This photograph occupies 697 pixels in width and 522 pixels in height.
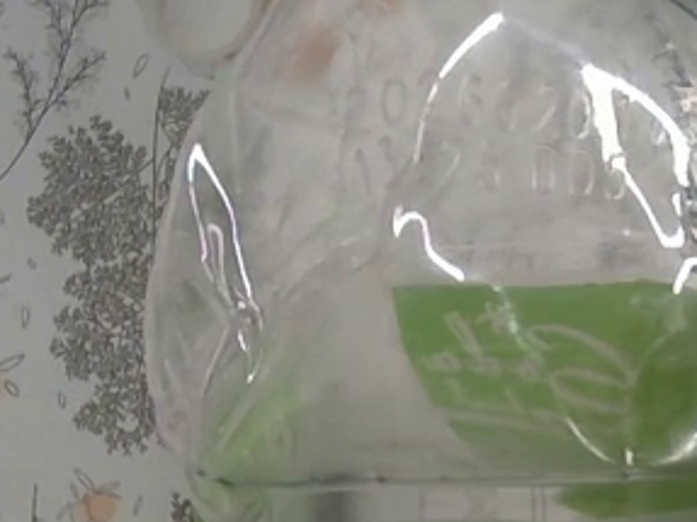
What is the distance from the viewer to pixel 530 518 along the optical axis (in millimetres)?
66

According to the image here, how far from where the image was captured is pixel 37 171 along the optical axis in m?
0.372

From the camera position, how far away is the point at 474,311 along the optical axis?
0.228 feet

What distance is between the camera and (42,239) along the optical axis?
1.207 ft

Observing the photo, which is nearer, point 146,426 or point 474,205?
point 474,205

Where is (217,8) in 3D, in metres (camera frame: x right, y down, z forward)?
(-0.045, -0.089, 0.365)

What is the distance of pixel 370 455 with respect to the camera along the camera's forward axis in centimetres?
6.9

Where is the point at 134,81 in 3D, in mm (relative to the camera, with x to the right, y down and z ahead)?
(-75, -63, 368)

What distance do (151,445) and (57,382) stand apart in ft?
0.138

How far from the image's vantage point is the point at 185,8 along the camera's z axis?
0.368 metres

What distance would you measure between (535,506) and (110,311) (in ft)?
1.006

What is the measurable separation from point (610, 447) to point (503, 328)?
12 mm

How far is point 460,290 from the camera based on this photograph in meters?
0.070

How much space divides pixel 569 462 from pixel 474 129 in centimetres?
2.6

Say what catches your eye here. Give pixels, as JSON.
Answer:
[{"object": "clear bottle", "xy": [469, 282]}]

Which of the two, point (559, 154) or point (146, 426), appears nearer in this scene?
point (559, 154)

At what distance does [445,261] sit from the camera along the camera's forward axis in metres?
0.071
